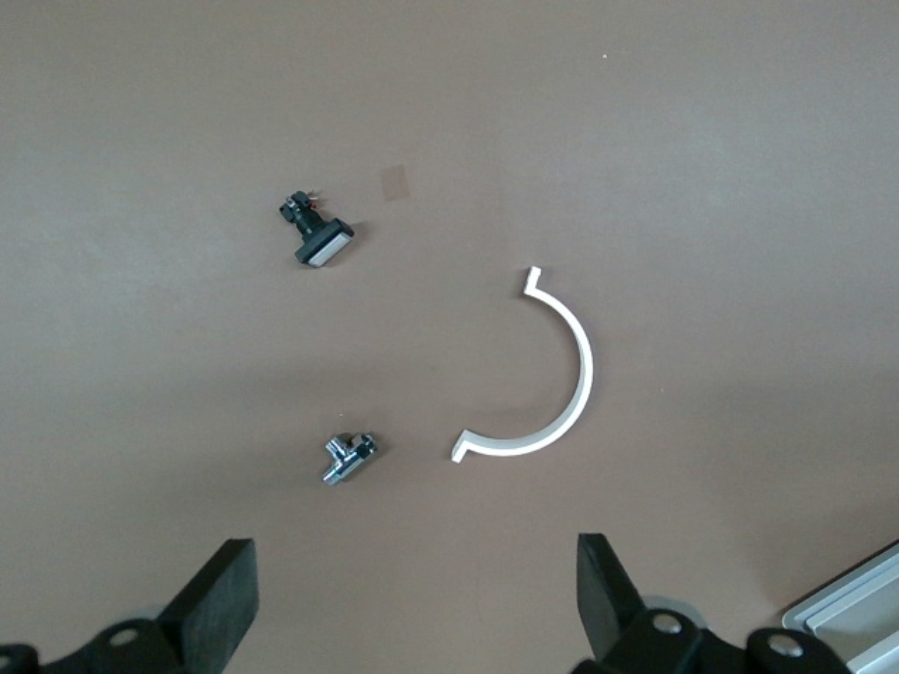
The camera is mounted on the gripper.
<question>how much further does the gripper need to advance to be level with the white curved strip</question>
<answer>34.5 cm</answer>
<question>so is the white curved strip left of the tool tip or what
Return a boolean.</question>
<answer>false</answer>
